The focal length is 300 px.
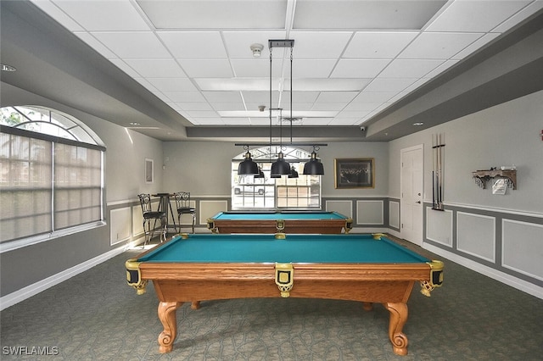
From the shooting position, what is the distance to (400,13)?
89.4 inches

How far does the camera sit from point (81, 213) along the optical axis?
460 cm

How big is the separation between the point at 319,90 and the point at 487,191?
283cm

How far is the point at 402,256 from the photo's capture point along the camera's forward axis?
8.25 ft

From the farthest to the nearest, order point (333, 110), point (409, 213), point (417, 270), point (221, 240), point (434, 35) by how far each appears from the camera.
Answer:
point (409, 213) → point (333, 110) → point (221, 240) → point (434, 35) → point (417, 270)

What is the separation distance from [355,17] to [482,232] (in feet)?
12.5

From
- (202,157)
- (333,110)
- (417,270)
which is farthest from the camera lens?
(202,157)

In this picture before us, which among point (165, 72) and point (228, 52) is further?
point (165, 72)

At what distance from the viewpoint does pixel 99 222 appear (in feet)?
16.6

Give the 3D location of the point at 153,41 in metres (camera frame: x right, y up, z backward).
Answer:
(-1.03, 1.23, -2.68)

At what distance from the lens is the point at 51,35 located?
258cm

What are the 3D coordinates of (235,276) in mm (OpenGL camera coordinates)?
(-260, -693, -2191)

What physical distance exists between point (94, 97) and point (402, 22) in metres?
3.45

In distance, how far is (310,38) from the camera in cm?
262

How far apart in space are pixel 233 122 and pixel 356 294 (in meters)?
4.79

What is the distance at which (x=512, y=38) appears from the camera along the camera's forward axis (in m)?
2.63

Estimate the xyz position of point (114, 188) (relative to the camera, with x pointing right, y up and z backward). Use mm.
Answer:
(-2800, -144, -5445)

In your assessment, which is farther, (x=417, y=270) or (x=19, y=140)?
(x=19, y=140)

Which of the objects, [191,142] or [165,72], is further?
[191,142]

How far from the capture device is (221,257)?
251 cm

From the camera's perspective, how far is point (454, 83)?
370cm

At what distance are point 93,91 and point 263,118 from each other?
315 cm

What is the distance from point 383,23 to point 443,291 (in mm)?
3156
